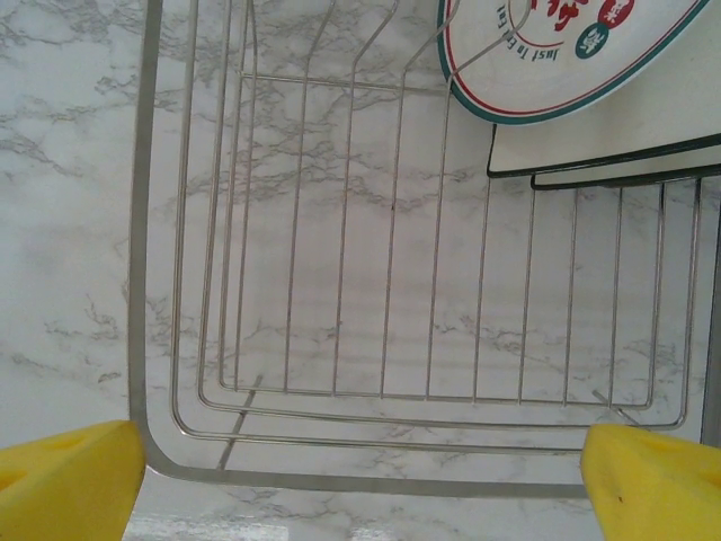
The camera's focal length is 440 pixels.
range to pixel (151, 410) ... 29 centimeters.
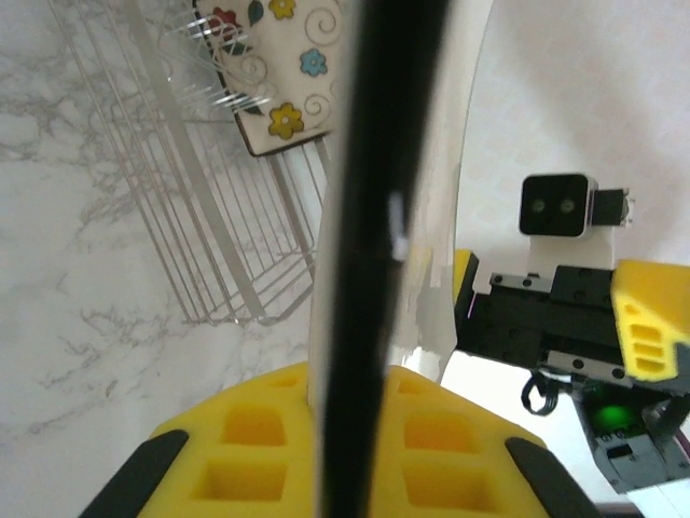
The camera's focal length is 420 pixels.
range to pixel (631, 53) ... 56 centimeters.
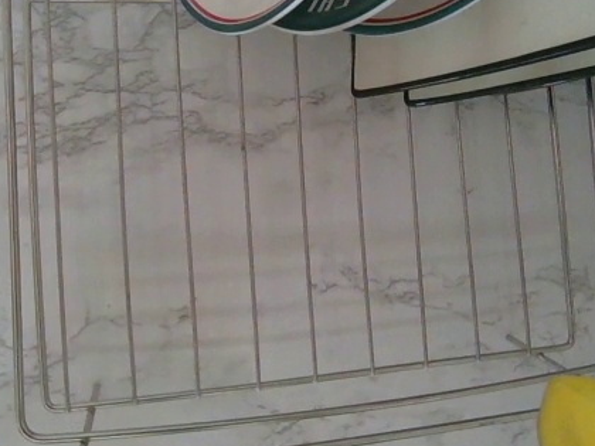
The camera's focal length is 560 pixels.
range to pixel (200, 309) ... 30 centimeters.
